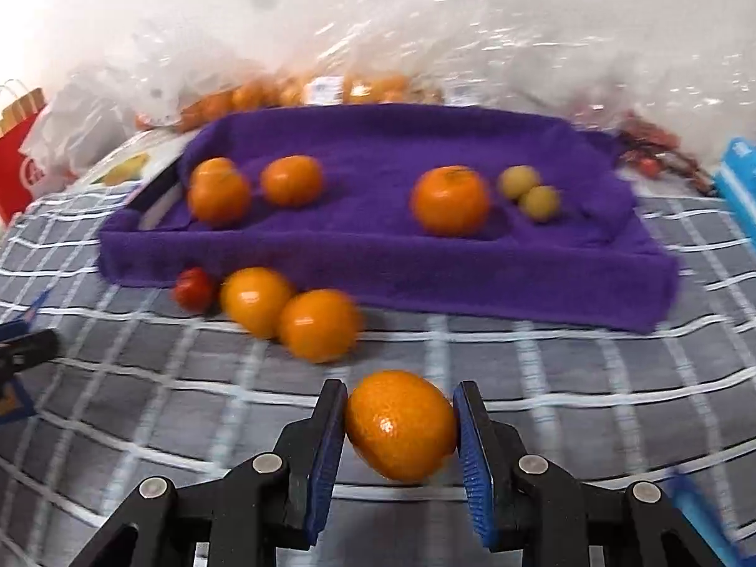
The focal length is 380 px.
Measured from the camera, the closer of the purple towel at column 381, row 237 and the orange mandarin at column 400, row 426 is the orange mandarin.
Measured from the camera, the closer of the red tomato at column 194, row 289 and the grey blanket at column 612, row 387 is the grey blanket.
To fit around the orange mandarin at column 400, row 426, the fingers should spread 34 mm.
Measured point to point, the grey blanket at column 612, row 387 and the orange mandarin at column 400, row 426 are 108 mm apart.
